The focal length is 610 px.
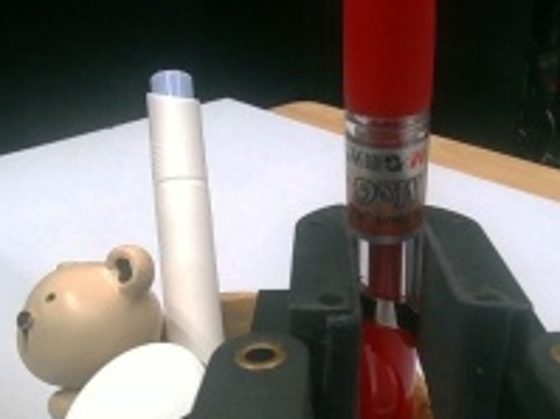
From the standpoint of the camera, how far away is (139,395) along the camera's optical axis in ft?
0.257

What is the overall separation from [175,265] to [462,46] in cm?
139.0

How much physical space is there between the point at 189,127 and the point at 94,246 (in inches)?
8.65

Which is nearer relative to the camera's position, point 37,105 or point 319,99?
point 37,105

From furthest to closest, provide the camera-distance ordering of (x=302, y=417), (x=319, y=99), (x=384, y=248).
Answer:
(x=319, y=99), (x=384, y=248), (x=302, y=417)

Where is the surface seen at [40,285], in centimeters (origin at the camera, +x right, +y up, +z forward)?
(-4.5, -1.4, 11.8)

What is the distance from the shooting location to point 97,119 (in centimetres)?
126.4

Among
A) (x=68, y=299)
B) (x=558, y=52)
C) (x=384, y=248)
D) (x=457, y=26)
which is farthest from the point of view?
(x=558, y=52)

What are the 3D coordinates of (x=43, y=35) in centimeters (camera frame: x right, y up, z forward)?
(-43.3, 32.1, 115.8)

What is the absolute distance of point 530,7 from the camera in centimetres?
135.5

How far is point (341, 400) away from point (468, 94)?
57.79 inches

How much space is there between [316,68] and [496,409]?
1466 mm

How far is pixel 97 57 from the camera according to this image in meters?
1.231

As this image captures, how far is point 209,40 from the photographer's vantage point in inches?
54.05

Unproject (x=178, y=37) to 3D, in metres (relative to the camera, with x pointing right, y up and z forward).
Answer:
(-0.213, 0.366, 1.326)

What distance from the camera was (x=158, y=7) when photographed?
128.1 centimetres

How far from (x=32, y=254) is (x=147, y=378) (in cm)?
28.5

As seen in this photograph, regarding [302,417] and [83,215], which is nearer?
[302,417]

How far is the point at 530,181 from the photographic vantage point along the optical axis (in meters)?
0.444

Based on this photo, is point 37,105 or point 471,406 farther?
point 37,105

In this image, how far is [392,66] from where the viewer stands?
6.7 cm

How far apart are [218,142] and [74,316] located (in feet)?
1.296

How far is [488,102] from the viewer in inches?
56.87
